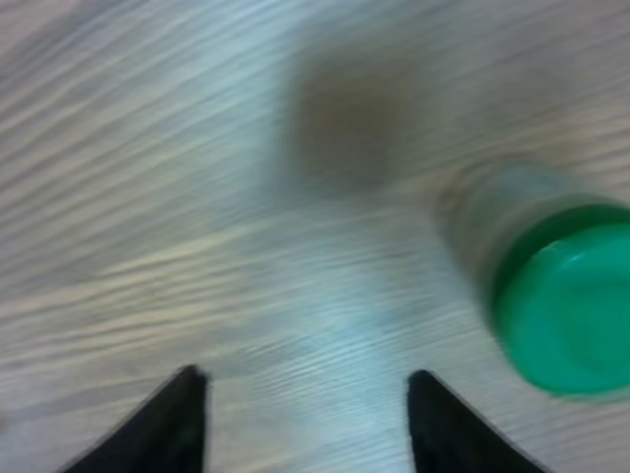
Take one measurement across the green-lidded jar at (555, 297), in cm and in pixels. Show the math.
Physical span: about 6.2 cm
Edge pixels: (519, 371), (606, 198)
Span in pixels = sqrt((606 - 519)^2 + (371 - 198)^2) = 194 px
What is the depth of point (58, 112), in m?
0.193
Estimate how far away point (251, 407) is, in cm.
26.3
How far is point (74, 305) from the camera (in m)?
0.236
